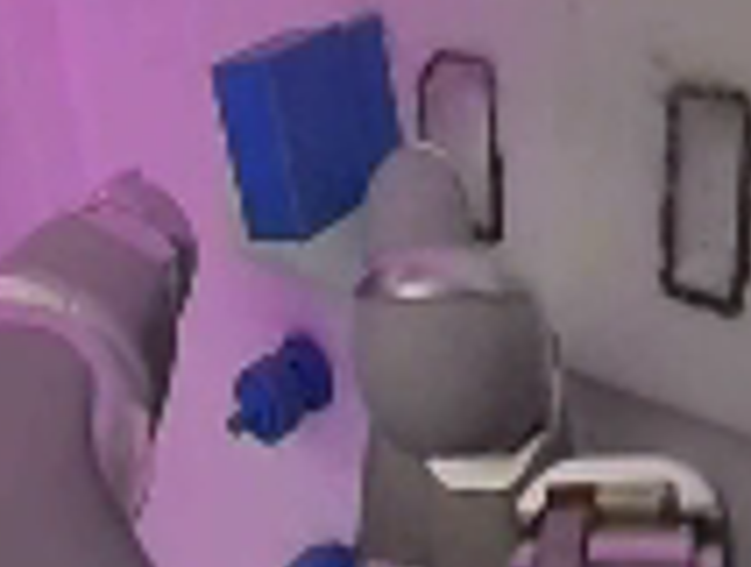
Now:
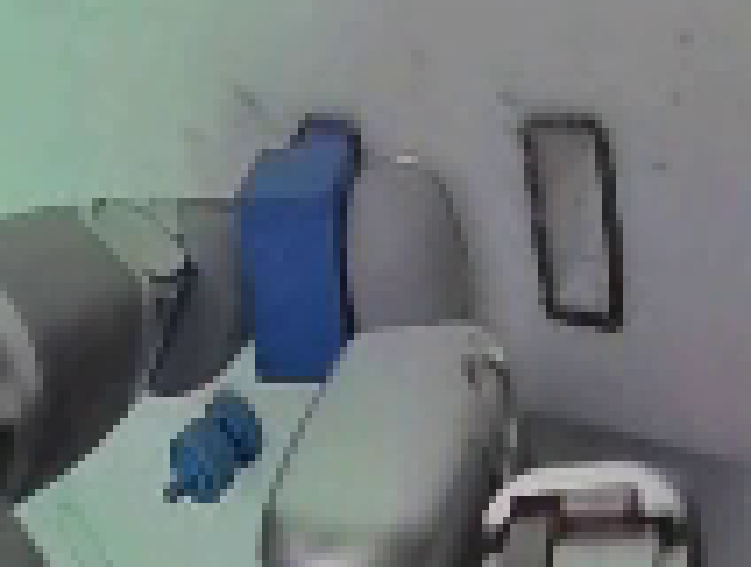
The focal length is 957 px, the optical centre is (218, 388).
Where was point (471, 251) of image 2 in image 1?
[592, 215]
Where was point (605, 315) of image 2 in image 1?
[724, 299]
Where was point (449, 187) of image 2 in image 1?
[581, 145]
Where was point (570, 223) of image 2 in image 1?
[702, 198]
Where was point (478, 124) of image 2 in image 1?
[625, 83]
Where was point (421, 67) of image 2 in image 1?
[573, 16]
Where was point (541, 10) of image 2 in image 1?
out of view
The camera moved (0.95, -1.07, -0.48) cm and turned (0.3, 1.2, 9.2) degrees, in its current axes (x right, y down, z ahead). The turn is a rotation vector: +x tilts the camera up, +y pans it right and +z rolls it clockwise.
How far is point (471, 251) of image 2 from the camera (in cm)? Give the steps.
In image 1: (592, 215)
Lens distortion: too large to triangulate
Estimated depth ≈ 12.4 cm
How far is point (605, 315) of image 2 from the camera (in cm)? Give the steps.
In image 1: (724, 299)
Lens distortion: too large to triangulate
Estimated depth ≈ 11.4 cm
